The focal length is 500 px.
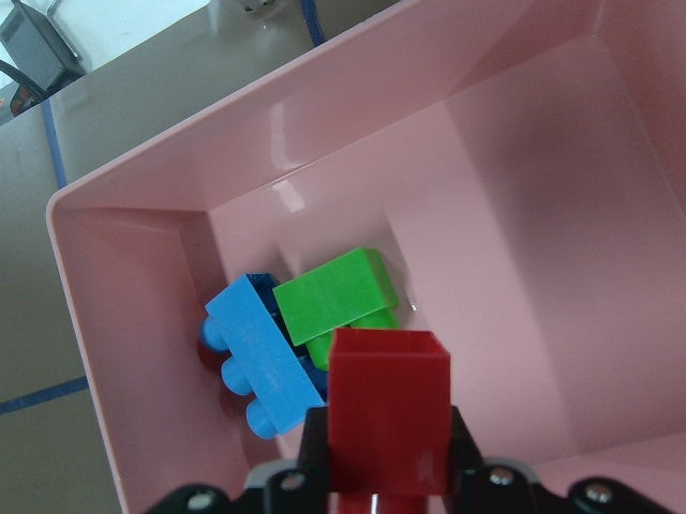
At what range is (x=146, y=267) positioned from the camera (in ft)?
1.073

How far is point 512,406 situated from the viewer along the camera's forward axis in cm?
28.9

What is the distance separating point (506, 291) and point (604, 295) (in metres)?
0.051

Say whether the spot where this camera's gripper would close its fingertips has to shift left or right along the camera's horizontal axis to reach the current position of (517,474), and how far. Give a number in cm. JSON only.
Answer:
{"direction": "right", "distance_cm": 2.7}

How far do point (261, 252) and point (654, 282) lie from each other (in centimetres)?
23.8

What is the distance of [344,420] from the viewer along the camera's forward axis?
13.2 cm

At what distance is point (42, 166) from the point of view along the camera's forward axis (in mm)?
422

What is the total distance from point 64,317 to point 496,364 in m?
0.340

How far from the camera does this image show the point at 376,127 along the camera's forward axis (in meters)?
0.316

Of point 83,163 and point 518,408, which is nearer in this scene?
point 518,408

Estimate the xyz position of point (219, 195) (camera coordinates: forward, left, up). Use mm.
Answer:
(341, 86, 42)

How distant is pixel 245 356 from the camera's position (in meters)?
0.308

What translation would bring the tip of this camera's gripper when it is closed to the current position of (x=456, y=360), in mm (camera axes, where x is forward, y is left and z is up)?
(140, -55, -5)

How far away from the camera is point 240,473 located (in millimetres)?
331

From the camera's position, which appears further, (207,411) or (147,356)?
(207,411)

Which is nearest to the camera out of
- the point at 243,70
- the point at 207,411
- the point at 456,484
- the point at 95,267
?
the point at 456,484

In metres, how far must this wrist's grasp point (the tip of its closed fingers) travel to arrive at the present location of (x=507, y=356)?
0.154

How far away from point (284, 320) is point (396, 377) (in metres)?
0.186

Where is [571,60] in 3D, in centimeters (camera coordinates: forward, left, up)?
(28.3, -12.9, 11.2)

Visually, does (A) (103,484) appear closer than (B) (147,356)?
No

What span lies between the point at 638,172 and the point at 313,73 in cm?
18.2

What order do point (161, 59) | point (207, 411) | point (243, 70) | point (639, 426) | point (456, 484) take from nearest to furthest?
point (456, 484), point (639, 426), point (207, 411), point (243, 70), point (161, 59)

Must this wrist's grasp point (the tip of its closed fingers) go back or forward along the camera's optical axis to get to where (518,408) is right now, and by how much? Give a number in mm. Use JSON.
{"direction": "forward", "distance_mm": 128}

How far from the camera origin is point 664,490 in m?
0.215

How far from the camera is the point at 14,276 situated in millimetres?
429

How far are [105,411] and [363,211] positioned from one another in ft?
0.614

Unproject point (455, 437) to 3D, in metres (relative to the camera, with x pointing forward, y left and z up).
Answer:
(0.132, -0.029, -0.048)
